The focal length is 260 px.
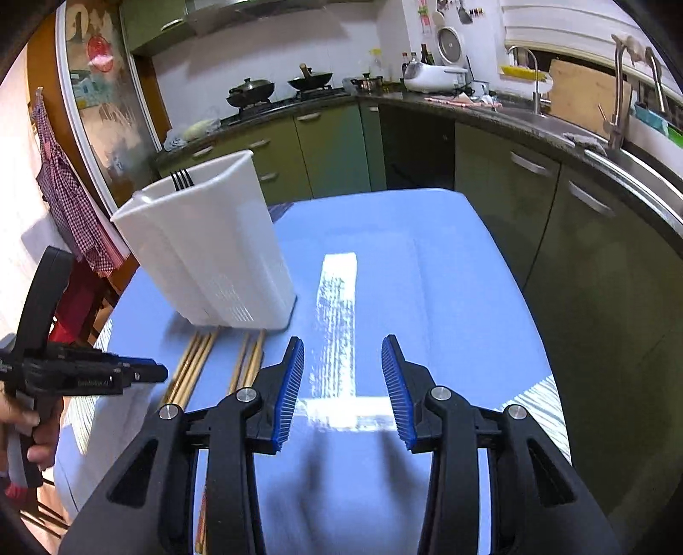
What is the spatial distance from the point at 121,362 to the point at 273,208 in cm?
35.4

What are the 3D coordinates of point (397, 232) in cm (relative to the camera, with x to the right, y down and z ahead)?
(7.5, -6.3, 33.1)

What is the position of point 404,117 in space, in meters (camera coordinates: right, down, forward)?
(0.274, -0.693, 0.932)

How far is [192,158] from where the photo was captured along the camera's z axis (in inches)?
48.75

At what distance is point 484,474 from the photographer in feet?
0.405

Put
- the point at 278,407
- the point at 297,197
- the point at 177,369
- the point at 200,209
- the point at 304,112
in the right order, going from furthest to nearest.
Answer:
the point at 297,197 > the point at 304,112 > the point at 177,369 > the point at 200,209 > the point at 278,407

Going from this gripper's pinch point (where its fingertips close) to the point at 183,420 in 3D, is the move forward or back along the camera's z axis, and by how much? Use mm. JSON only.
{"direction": "back", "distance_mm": 64}

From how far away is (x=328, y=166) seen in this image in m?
1.545

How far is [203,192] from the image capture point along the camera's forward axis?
140mm

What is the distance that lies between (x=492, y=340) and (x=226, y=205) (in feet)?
0.769

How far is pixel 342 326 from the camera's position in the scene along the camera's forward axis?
0.243m

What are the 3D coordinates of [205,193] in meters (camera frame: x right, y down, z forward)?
(-0.083, -0.055, 0.141)

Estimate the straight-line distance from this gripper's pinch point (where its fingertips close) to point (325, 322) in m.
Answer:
0.121

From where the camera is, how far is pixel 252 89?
120.1 centimetres

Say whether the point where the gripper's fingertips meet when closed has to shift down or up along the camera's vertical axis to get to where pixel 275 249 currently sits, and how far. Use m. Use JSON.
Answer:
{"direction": "up", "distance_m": 0.064}

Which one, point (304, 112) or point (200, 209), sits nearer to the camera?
point (200, 209)

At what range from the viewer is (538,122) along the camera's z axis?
508mm

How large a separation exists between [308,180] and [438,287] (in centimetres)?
150.0

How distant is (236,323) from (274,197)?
1485 mm

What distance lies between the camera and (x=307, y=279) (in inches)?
11.69

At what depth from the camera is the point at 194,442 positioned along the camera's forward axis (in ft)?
0.208

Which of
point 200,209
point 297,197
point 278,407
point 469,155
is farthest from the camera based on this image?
point 297,197

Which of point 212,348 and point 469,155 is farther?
point 469,155

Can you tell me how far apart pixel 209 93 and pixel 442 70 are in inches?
61.28

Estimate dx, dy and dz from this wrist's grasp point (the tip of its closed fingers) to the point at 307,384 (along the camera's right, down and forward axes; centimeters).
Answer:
(-2.8, 4.9, 7.6)

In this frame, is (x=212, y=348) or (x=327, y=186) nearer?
(x=212, y=348)

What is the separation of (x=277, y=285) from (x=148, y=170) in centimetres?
154.7
